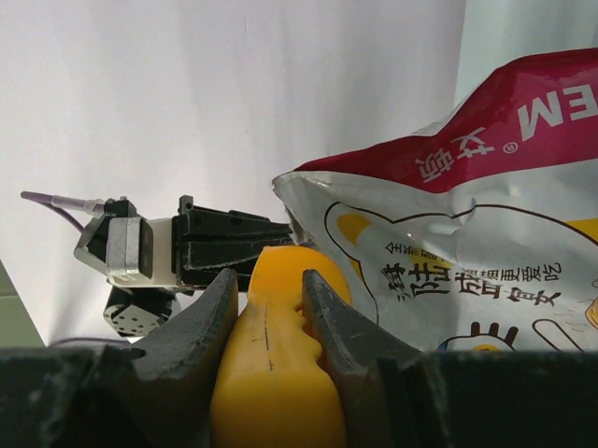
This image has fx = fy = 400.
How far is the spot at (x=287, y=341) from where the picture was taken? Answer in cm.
8.6
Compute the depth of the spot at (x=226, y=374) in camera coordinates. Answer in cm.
7.4
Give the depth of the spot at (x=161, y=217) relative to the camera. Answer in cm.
79.3
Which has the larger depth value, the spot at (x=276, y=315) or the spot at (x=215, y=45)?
spot at (x=215, y=45)
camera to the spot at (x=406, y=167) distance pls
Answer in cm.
23.3
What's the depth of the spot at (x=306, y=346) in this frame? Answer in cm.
8.5
